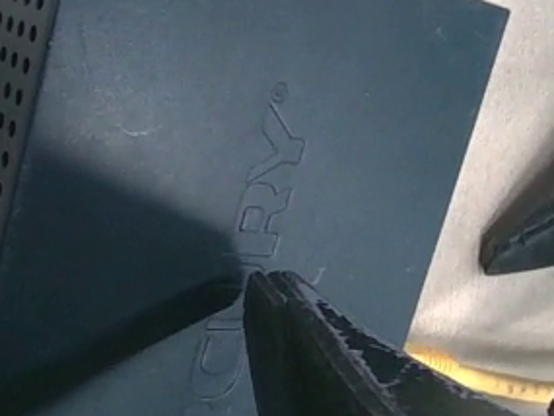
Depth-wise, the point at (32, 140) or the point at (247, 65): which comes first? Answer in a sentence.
The point at (32, 140) is closest.
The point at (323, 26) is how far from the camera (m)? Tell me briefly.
Roughly 0.15 m from the viewpoint.
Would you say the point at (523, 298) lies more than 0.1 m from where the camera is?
yes
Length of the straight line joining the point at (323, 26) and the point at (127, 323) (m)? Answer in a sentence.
It's about 0.06 m.
